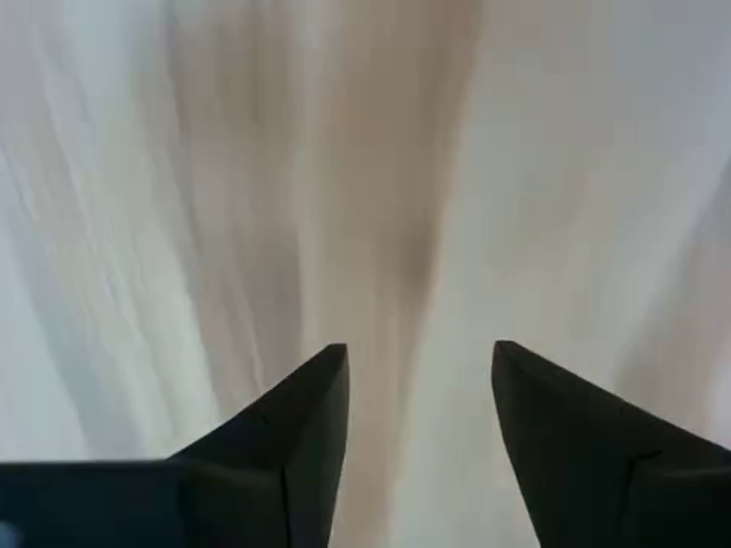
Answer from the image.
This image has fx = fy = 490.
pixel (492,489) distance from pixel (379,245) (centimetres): 15
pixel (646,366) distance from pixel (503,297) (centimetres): 8
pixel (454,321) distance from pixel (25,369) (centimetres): 15
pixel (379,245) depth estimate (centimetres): 16
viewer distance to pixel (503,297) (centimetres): 17
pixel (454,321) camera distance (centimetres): 18
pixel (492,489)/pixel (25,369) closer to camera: pixel (25,369)
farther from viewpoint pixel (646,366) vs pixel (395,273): pixel (646,366)
